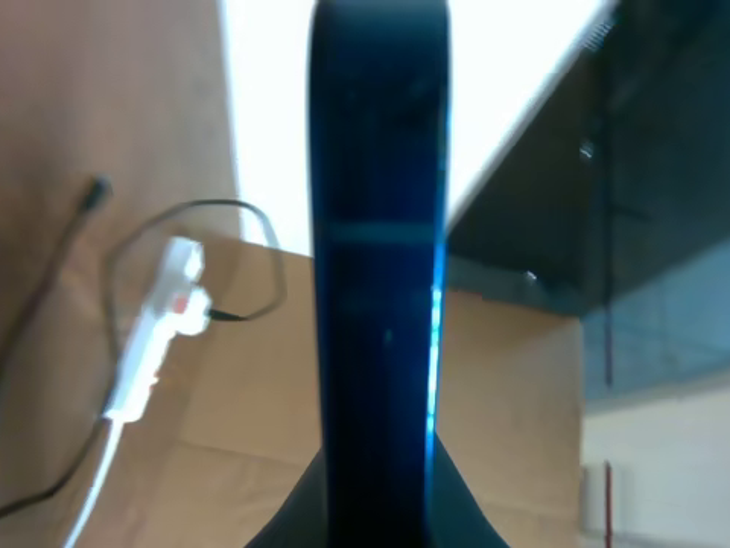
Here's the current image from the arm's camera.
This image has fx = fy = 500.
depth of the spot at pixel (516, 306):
105.1 cm
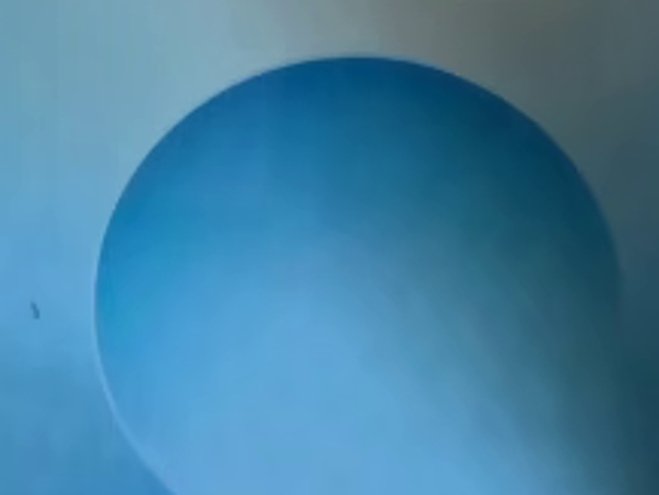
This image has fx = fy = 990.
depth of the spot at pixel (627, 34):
7.3 cm
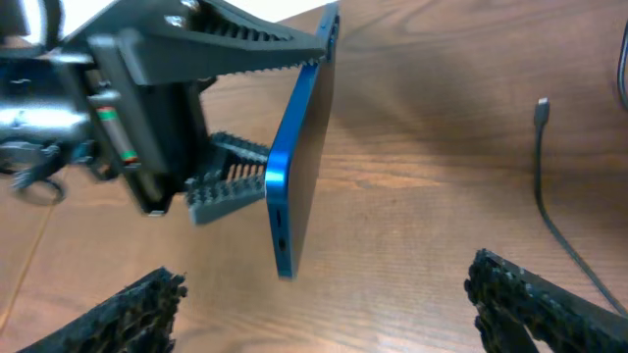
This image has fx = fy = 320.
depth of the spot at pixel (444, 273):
32.1 cm
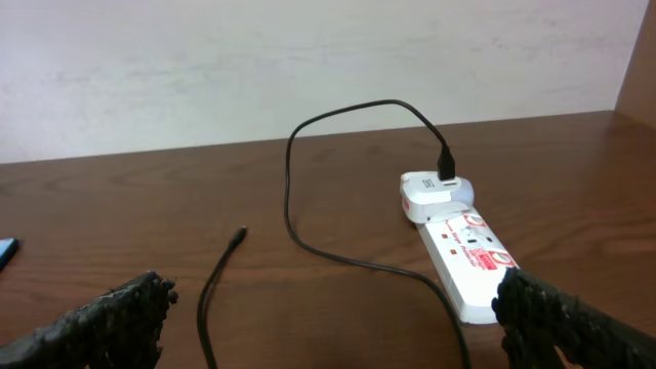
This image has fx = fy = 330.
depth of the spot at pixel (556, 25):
53.4 cm
